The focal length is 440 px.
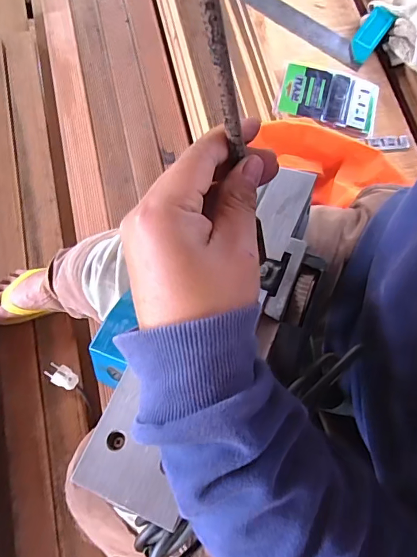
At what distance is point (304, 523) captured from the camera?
0.221 m

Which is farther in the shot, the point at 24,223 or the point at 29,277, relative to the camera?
the point at 24,223

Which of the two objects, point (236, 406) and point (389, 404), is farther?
point (389, 404)

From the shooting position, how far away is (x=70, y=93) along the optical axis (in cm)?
105.9

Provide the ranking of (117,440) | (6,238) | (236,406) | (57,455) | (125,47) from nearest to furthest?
(236,406)
(117,440)
(57,455)
(6,238)
(125,47)

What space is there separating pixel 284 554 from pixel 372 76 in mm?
727

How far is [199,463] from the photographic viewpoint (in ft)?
0.708

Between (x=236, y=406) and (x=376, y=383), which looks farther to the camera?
(x=376, y=383)

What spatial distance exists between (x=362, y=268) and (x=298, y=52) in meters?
0.491

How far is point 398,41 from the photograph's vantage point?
0.716 metres

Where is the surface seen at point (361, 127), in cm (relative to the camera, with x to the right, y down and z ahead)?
(23.8, -23.4, 68.0)

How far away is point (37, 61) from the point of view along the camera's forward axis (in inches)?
44.18

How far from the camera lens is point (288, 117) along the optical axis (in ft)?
2.218

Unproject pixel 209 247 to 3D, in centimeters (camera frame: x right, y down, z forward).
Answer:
(0.0, -1.5, 21.6)

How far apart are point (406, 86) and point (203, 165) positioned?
2.157 ft

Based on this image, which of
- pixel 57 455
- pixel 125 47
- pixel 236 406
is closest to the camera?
pixel 236 406

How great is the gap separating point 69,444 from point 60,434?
24mm

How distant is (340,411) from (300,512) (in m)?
0.184

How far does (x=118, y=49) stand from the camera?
3.541ft

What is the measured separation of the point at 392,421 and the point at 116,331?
0.212 meters

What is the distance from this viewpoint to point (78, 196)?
97.4 cm

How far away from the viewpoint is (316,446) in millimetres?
249

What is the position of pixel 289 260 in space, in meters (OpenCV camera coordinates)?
(0.062, -0.014, 0.334)
